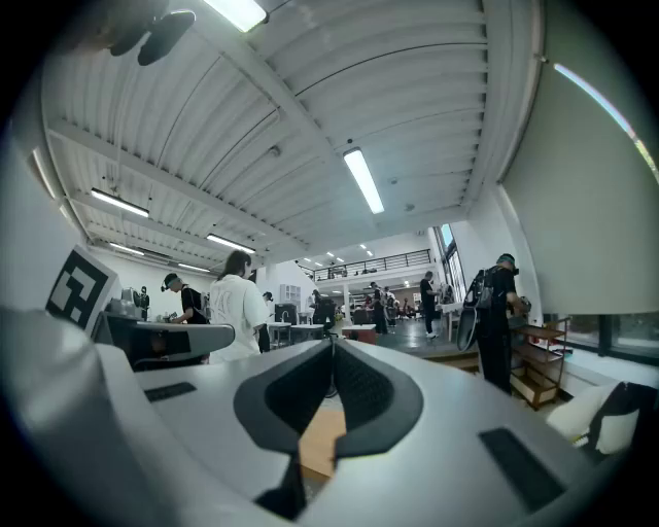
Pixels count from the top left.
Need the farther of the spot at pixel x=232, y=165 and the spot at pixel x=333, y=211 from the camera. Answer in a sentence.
In this photo, of the spot at pixel x=232, y=165 and the spot at pixel x=333, y=211, the more distant one is the spot at pixel x=333, y=211.
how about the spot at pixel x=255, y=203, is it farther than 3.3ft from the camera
yes
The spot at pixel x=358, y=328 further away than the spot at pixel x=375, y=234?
no
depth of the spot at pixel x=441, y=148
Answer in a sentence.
Relative to the camera, the spot at pixel x=441, y=148 sits at a depth of 4.7ft.
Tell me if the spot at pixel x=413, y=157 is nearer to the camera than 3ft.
no
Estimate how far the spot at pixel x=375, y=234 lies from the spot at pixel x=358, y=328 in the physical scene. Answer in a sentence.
As the crow flies, the spot at pixel x=358, y=328 to the spot at pixel x=375, y=234 is 6.6ft.
